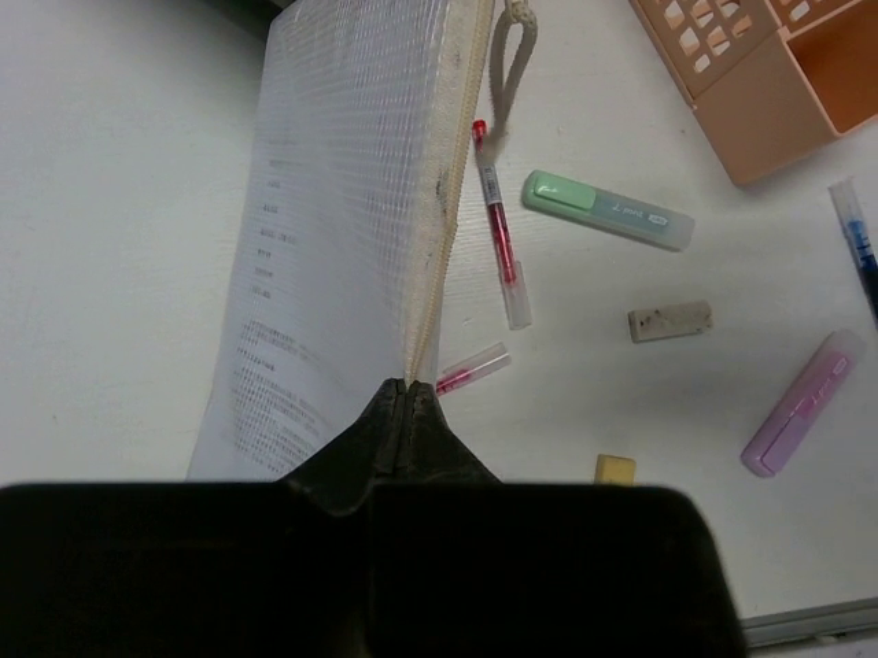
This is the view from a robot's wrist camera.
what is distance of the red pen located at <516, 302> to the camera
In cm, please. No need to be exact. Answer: 36 centimeters
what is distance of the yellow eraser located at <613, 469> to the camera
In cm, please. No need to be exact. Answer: 35 centimeters
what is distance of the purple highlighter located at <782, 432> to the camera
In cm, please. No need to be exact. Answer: 36 centimeters
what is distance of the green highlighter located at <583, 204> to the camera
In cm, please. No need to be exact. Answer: 36 centimeters
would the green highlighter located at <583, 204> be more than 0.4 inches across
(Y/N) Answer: Y
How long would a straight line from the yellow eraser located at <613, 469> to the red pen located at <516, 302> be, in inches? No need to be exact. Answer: 5 inches
